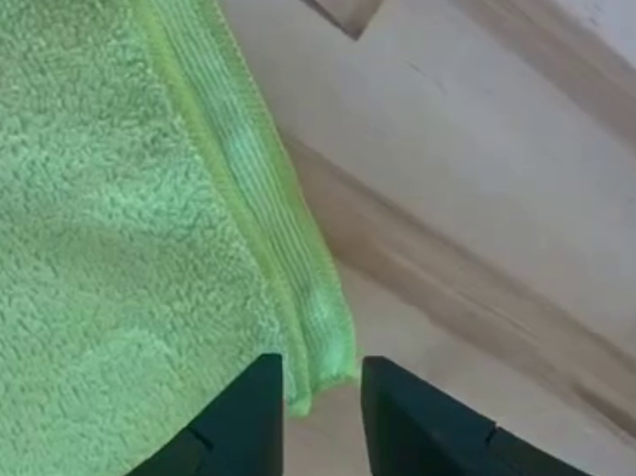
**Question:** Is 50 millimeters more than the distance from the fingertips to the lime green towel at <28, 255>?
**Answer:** nope

